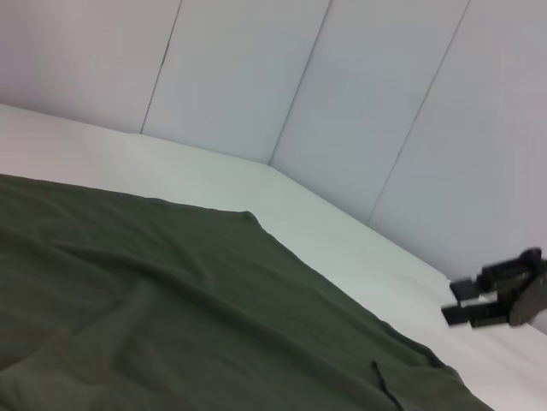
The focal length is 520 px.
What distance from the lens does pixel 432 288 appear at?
0.852 meters

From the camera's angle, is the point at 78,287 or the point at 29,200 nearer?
the point at 78,287

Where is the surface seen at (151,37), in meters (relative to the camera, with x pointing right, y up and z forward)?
(-0.222, 0.329, 1.003)

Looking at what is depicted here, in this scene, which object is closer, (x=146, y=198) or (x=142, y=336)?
(x=142, y=336)

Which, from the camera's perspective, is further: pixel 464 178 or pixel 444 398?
pixel 464 178

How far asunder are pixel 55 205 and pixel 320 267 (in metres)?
0.357

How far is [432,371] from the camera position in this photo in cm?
51.1

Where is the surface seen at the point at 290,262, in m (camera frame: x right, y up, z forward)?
(0.030, -0.071, 0.688)

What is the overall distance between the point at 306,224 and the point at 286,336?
1.560ft

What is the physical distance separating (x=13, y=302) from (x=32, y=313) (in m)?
0.017

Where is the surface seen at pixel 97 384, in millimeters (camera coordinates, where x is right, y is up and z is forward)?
(-106, -109, 326)

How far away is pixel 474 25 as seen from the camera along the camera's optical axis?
3.313 feet

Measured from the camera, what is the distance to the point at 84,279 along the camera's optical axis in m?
0.440

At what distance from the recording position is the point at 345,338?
53.0 cm

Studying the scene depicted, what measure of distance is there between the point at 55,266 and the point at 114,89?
0.636 meters

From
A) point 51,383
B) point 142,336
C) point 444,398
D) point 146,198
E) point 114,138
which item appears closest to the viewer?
point 51,383

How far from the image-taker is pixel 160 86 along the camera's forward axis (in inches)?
41.67

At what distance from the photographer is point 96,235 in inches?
20.97

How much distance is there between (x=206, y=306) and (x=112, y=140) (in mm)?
555

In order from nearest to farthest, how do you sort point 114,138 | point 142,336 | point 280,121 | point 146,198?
1. point 142,336
2. point 146,198
3. point 114,138
4. point 280,121

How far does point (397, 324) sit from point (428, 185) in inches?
18.95

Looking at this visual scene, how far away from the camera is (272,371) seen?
0.423 m

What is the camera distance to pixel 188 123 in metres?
1.137
